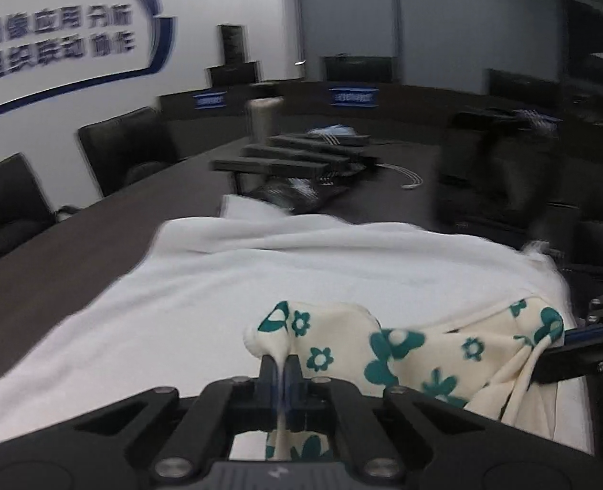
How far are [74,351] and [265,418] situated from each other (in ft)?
1.303

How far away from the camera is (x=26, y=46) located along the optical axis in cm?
158.1

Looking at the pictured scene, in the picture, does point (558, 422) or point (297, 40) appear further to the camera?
point (297, 40)

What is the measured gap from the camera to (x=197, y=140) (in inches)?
106.49

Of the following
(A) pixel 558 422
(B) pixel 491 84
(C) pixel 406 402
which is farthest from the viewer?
(B) pixel 491 84

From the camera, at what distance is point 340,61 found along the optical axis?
2294 mm

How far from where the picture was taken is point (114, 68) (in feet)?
7.581

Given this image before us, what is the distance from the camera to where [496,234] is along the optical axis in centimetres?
59.8

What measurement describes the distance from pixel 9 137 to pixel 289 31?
3342mm

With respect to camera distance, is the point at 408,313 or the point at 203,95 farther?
the point at 203,95

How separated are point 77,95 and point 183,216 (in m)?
2.193

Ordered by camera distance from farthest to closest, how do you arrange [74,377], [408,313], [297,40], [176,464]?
1. [297,40]
2. [408,313]
3. [74,377]
4. [176,464]

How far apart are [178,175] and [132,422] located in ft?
3.515

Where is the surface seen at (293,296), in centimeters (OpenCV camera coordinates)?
(-1.1, 6.8, 46.4)

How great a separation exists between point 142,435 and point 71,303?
21.07 inches

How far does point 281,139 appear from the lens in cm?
82.0

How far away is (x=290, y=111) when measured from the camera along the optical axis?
93.22 inches

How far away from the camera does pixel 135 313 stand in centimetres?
44.2

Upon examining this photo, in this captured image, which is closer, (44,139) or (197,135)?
(44,139)

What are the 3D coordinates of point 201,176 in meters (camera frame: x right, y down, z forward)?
(-0.296, -0.207, 1.023)

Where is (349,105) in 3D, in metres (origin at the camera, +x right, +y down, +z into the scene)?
(0.316, -0.911, 2.178)

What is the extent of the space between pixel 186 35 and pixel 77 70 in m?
1.239

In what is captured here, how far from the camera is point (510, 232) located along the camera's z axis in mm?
583
